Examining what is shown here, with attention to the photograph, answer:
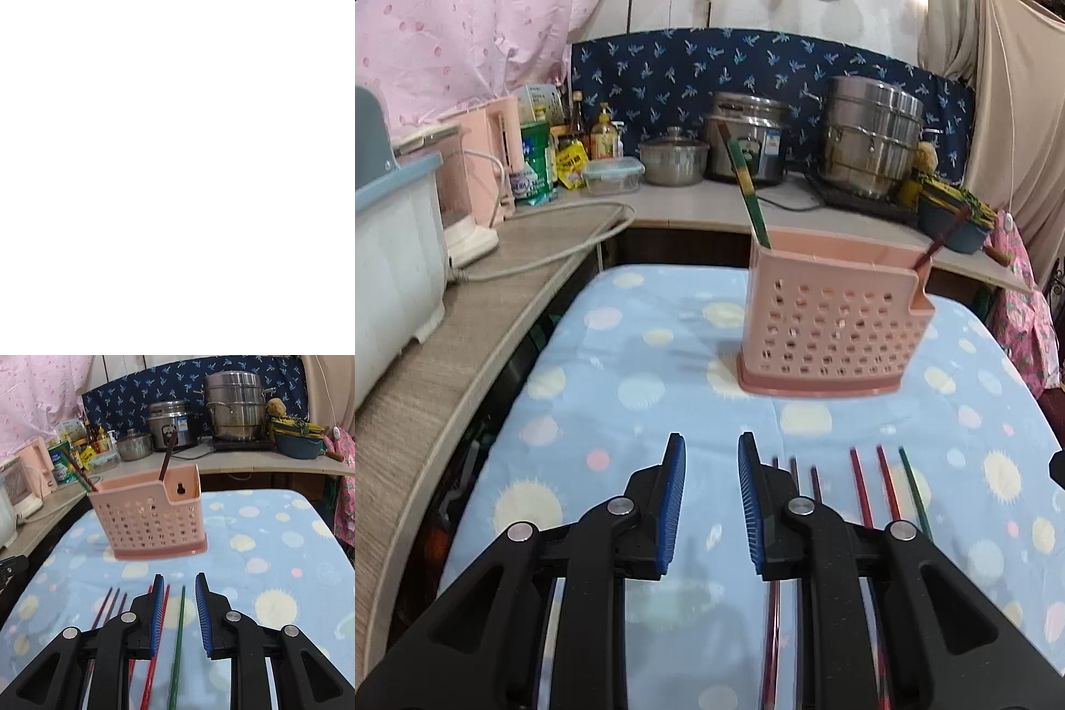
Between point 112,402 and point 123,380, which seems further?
point 112,402

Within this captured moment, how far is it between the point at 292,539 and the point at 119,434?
1257 millimetres

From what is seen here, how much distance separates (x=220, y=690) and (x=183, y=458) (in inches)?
29.56

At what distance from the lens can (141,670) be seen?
7.46 inches

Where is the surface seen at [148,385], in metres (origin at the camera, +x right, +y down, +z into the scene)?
(-0.174, -0.882, 0.902)

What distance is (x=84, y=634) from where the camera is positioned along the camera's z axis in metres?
0.066

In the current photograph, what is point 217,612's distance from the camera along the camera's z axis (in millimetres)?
82

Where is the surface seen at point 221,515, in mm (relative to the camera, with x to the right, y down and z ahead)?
(100, -39, 431)

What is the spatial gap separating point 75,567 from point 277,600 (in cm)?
38.6

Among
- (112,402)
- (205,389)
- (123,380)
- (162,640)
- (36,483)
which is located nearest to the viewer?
(162,640)

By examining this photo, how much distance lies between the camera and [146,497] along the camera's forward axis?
11.12 inches

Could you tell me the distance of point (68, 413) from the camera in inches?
35.88

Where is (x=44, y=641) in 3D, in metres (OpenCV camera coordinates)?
(-0.222, 0.182, 0.226)

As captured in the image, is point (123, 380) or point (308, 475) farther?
point (123, 380)

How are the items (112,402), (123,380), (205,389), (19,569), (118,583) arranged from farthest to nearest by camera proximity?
(112,402)
(123,380)
(205,389)
(118,583)
(19,569)

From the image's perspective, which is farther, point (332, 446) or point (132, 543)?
point (332, 446)

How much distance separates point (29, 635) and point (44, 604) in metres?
0.076

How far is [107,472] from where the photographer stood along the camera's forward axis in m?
0.807

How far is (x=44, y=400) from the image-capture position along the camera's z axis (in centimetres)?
69.0

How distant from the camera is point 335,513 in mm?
682

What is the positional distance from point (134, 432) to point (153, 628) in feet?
3.189

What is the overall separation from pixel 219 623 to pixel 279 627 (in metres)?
0.189

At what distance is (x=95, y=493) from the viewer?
28.8 centimetres
